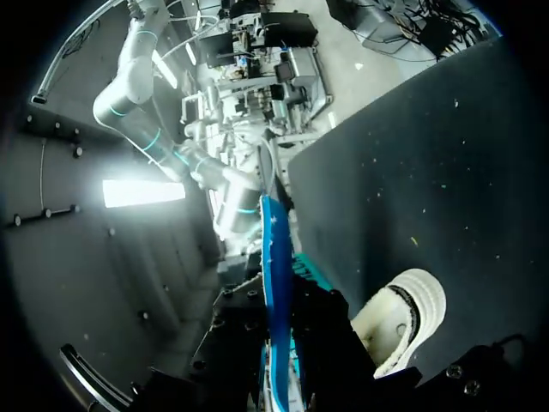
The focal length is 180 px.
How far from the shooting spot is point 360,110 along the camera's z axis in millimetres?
185

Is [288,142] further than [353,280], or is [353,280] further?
[288,142]

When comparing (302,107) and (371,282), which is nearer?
(371,282)

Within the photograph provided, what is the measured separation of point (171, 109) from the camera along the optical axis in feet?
11.351

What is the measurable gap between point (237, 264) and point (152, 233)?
7.083 feet

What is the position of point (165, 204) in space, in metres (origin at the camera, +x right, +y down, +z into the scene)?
(-2.450, -0.139, 3.361)

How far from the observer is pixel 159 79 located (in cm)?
272.9

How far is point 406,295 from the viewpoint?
0.115 m

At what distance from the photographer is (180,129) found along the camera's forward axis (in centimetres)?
393.1

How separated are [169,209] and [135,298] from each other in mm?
2111

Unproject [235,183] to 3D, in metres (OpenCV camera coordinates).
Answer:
(-0.104, -0.065, 0.413)

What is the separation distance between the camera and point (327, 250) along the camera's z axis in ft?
1.447

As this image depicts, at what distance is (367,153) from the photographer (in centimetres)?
19.9

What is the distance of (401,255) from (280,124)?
10.330 feet

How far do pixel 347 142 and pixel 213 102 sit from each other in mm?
1740

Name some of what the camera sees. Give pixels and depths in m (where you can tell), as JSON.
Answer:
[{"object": "insole", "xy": [273, 284], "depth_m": 0.082}, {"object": "shoe", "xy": [403, 313]}]

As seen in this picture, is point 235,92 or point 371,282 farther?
point 235,92

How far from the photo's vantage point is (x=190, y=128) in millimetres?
1220
